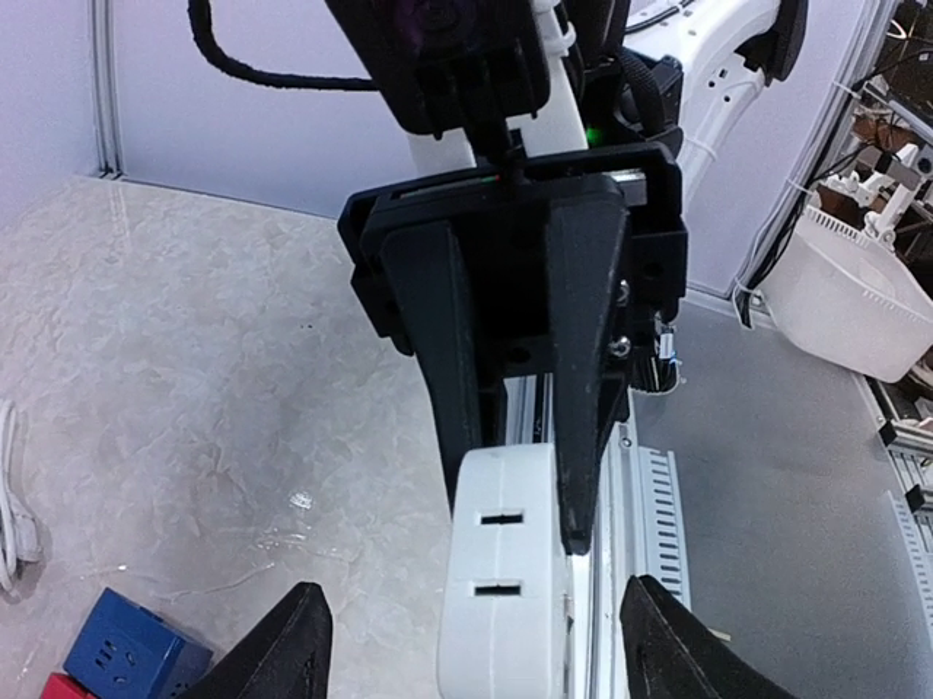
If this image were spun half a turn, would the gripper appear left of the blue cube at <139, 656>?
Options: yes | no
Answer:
yes
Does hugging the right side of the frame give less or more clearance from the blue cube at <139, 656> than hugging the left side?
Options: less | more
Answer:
more
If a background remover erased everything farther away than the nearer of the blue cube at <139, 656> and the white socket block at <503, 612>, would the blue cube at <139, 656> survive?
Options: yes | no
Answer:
no
